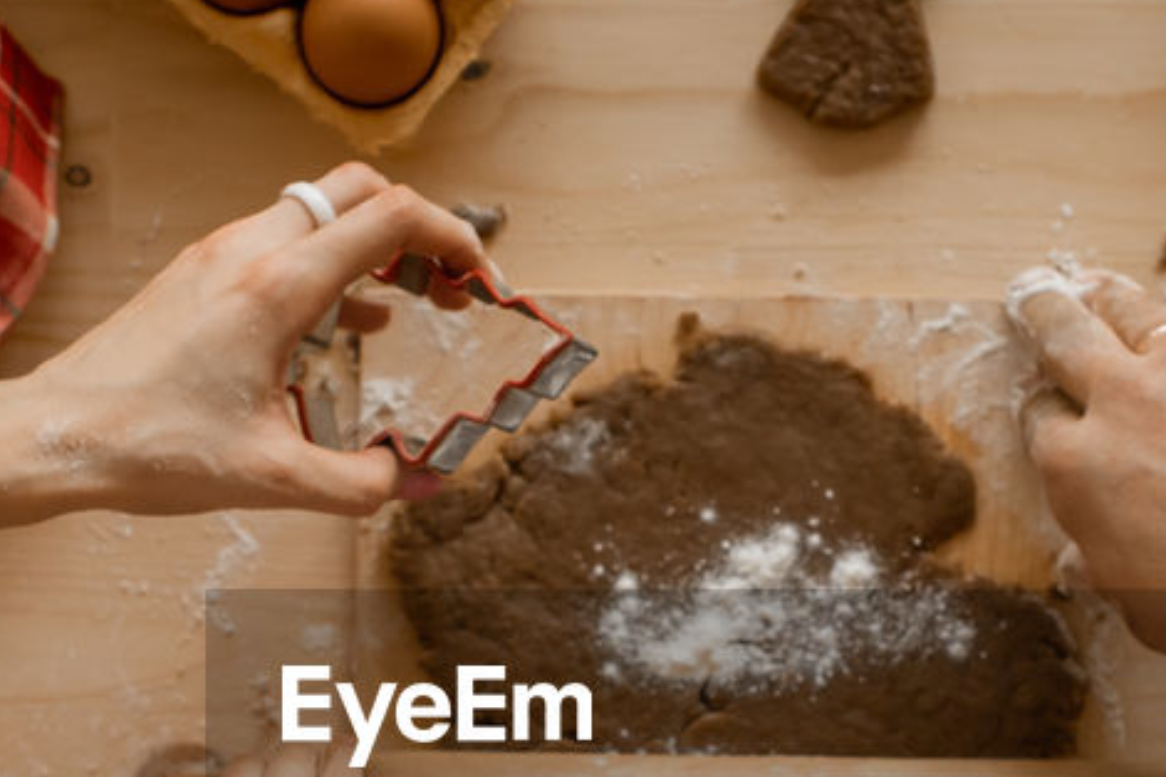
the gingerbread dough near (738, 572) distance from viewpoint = 0.71 m.
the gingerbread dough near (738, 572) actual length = 0.22 m.
